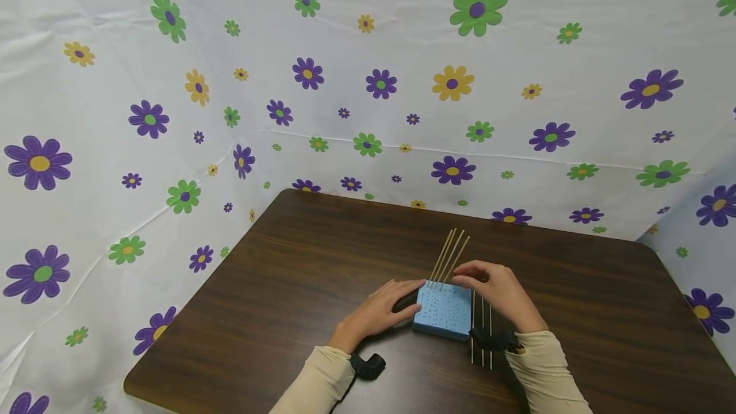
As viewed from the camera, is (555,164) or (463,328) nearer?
(463,328)

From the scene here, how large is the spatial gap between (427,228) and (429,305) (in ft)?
0.887

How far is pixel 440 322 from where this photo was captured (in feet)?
1.591

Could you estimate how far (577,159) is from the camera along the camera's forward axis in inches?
21.27

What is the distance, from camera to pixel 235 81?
23.76 inches

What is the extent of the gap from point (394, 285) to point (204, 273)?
1.376 feet

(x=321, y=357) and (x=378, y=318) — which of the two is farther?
(x=378, y=318)

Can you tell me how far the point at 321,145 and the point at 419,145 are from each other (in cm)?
24.7

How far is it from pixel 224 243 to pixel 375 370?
0.457 metres

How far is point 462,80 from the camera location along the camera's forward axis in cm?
47.6

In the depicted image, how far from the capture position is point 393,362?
0.466m

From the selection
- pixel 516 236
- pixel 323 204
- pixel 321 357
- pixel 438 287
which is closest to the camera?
pixel 321 357

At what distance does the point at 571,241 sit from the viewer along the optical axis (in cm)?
68.9

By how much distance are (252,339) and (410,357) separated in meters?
0.296

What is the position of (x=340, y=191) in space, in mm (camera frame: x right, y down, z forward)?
(-85, -54, 805)

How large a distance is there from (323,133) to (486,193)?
43.5 centimetres

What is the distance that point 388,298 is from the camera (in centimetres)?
49.3

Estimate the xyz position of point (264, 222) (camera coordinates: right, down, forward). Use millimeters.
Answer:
(-290, 48, 742)

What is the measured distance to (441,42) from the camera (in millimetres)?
437

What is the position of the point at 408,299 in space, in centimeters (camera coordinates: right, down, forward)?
(8.0, 20.6, 54.1)

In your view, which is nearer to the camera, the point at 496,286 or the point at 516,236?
the point at 496,286

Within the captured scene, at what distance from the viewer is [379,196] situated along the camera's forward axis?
2.541ft

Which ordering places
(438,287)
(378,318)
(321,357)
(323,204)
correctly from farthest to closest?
(323,204) → (438,287) → (378,318) → (321,357)
